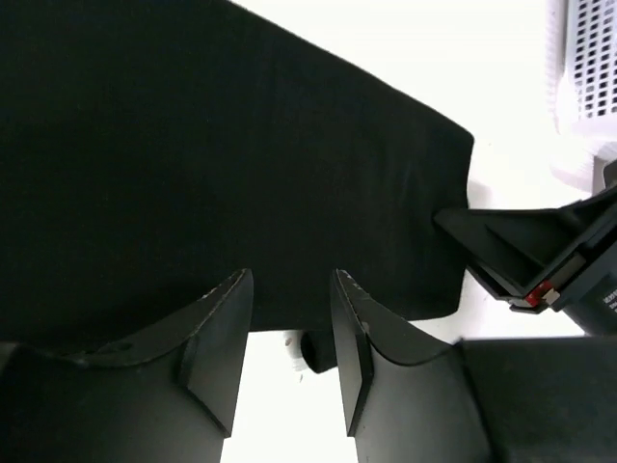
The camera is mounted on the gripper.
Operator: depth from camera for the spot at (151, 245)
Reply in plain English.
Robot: The distance between the lens and the spot at (151, 245) is 0.156 meters.
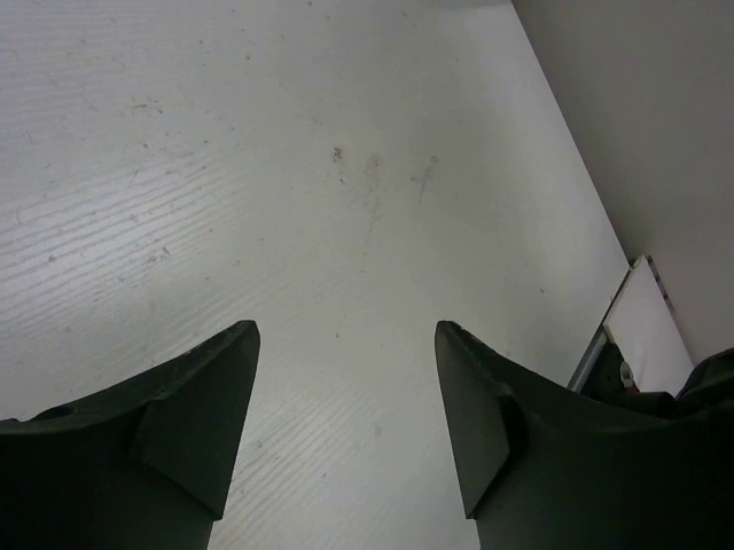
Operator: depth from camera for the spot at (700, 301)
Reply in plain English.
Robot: The distance between the lens and the spot at (700, 301) is 0.591 meters.
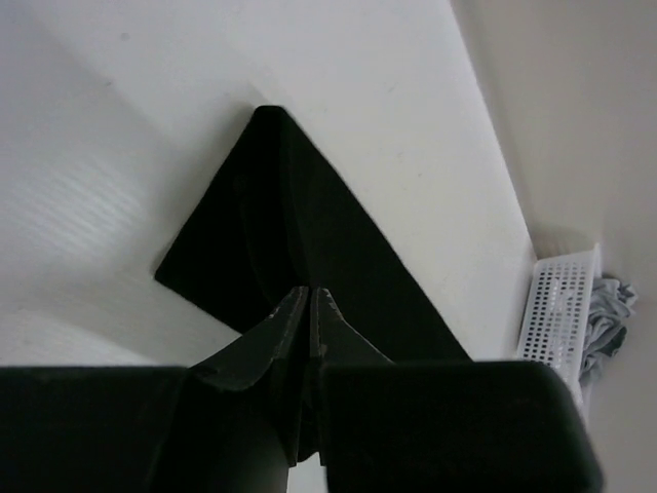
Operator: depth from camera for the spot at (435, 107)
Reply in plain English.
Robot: The distance between the lens and the spot at (435, 107) is 0.431 meters.
